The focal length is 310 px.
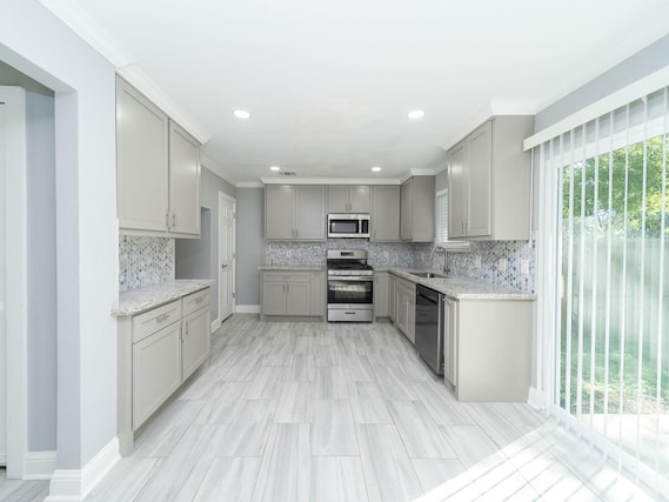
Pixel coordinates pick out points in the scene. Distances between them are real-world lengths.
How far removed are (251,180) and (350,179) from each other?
5.87ft

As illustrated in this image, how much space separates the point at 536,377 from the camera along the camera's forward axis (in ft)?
8.46

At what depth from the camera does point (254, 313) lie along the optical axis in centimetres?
572

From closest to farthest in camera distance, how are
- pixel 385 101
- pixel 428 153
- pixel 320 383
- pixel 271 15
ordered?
1. pixel 271 15
2. pixel 385 101
3. pixel 320 383
4. pixel 428 153

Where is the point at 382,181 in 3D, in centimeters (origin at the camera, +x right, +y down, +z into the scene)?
(82, -120, 543)

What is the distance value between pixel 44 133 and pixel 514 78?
292 centimetres

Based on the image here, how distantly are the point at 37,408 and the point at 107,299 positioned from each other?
677 millimetres

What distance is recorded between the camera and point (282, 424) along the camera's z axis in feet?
7.34

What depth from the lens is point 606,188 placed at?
6.46 ft

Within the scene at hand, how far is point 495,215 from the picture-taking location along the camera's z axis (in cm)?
266

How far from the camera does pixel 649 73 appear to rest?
1.73 m

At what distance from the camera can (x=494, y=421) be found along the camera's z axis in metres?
2.37

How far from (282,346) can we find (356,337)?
3.52 ft

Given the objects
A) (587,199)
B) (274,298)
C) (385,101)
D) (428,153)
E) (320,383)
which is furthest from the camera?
(274,298)

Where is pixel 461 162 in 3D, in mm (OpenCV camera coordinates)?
(1259, -880, 3157)

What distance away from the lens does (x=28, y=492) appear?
1579 mm

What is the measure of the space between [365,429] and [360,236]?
3.56 metres

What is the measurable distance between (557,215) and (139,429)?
3371 mm

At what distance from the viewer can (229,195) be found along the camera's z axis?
532cm

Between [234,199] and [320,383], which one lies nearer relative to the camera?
[320,383]

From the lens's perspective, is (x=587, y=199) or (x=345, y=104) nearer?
(x=587, y=199)

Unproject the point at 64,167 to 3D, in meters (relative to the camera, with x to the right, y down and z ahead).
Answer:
(-1.39, -0.43, 1.54)

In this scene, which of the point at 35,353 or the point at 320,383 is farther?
the point at 320,383
